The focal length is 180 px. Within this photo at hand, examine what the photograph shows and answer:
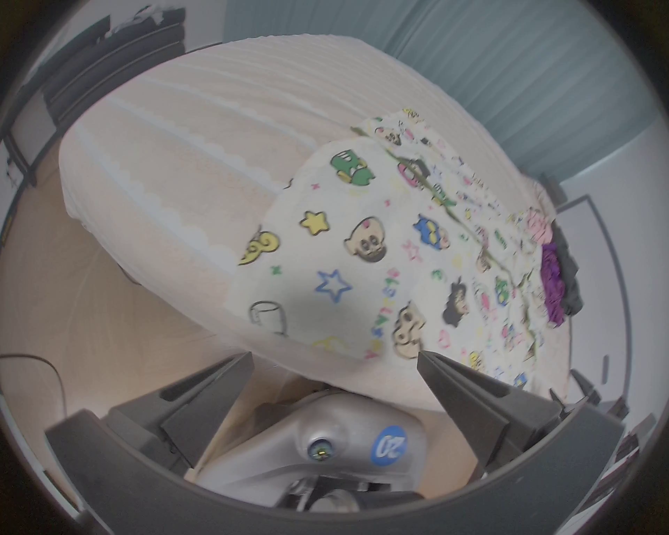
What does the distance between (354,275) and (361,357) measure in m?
0.066

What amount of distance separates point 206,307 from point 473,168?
0.584 meters

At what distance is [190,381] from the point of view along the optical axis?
0.171 feet

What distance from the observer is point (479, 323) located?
18.8 centimetres

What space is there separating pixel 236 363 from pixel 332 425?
0.290 m

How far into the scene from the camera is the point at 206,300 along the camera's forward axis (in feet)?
0.371

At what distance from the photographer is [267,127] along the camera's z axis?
0.166 meters

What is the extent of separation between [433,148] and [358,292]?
33.7 cm

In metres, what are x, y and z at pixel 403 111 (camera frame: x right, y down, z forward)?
(0.145, -0.323, 0.288)

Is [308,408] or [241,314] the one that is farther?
[308,408]

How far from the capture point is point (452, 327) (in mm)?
168

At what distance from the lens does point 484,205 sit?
29.2cm

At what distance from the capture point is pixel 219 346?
44.6cm

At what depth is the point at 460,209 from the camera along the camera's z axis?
232mm

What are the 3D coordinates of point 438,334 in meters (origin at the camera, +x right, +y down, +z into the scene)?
(0.104, 0.066, 0.159)

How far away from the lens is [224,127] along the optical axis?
149 millimetres

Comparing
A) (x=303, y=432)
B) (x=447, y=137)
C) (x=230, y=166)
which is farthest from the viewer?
(x=447, y=137)

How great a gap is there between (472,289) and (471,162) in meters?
0.395

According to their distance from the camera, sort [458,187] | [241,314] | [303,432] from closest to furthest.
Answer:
[241,314]
[303,432]
[458,187]

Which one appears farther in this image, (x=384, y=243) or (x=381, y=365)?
(x=384, y=243)

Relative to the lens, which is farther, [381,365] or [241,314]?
[381,365]

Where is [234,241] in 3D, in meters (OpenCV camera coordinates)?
(-0.075, -0.019, 0.125)

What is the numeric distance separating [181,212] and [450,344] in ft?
0.915
